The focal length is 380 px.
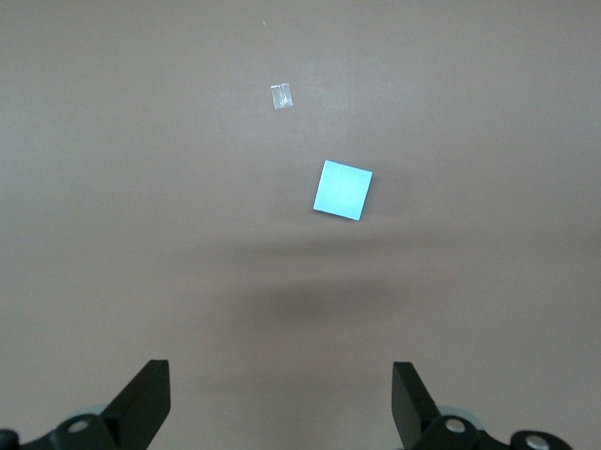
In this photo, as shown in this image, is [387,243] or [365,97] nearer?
[365,97]

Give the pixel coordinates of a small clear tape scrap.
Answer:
(280, 96)

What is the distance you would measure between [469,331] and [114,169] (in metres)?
0.56

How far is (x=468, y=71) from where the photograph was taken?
477mm

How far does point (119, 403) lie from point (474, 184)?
49.6 centimetres

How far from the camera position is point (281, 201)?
1.715 ft

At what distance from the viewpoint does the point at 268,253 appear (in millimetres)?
538

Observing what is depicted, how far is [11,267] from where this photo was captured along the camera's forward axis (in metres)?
0.56

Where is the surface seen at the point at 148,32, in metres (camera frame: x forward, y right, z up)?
(0.488, -0.196, 0.249)

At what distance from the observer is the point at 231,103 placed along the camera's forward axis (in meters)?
0.50

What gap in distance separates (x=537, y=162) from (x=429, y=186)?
0.14m

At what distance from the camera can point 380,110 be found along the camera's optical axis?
492mm

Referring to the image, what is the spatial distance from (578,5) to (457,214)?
0.29 metres

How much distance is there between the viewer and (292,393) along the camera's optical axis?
576 mm

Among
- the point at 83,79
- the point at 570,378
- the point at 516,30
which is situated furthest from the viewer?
the point at 570,378

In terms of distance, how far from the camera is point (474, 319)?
540mm

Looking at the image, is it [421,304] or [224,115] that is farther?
[421,304]

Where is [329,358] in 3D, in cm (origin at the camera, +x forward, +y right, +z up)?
(56.3, 4.3, -20.0)
